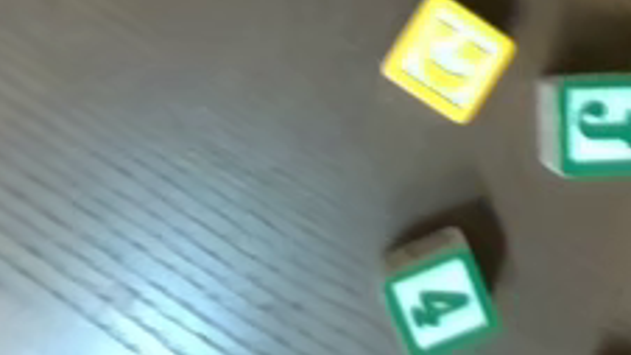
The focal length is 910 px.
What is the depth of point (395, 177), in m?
0.304
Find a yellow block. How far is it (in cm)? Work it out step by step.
Location: (450, 54)
Edges: (406, 29), (490, 85)
Span in pixels = sqrt((490 - 406)^2 + (85 - 29)^2) = 101 px
Real span ≈ 3.0 cm
Depth = focal length * real span / span in pixels = 910 * 3.0 / 101 = 27.0 cm
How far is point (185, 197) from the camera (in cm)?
30.1
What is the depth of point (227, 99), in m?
0.299
